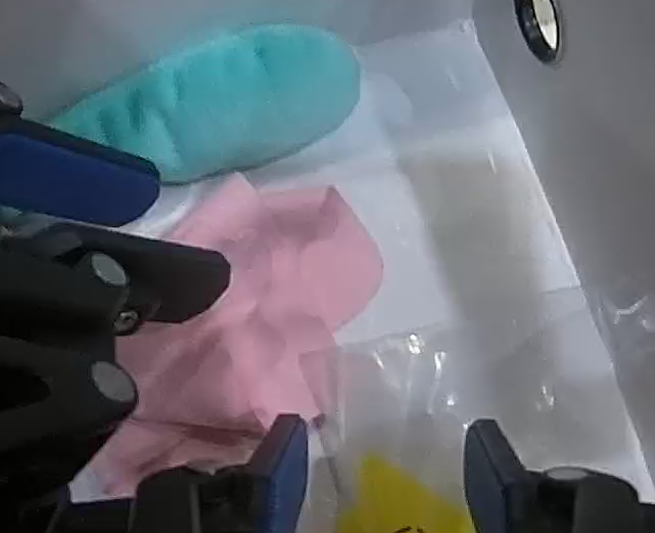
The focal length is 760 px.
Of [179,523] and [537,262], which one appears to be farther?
[537,262]

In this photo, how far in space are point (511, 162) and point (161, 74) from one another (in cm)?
9.9

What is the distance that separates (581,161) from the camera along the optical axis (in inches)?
6.97

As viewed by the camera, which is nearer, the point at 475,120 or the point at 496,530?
the point at 496,530

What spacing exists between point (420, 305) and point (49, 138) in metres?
0.106

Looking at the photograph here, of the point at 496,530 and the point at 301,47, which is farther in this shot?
the point at 301,47

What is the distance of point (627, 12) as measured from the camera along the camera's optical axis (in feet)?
0.434

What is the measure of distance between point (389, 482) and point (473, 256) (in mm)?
65

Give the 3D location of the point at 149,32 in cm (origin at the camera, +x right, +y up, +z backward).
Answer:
(-4.6, 6.0, -18.7)

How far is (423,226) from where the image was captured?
207mm

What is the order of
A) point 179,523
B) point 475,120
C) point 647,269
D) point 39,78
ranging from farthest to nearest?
1. point 475,120
2. point 39,78
3. point 647,269
4. point 179,523

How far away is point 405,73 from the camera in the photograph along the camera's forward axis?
219 mm

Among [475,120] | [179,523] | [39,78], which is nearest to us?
[179,523]

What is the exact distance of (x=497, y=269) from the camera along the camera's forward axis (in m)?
0.203

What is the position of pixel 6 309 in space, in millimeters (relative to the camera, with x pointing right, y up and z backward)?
(-44, -6, -99)

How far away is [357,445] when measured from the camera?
0.636 ft

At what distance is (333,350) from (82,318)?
99 millimetres

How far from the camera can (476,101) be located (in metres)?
0.215

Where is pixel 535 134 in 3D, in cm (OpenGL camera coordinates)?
(5.6, 3.6, -20.1)

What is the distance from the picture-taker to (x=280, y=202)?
0.671ft

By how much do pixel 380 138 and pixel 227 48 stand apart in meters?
0.050

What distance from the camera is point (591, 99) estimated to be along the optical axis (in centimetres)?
16.1

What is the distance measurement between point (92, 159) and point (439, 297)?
9.9 centimetres
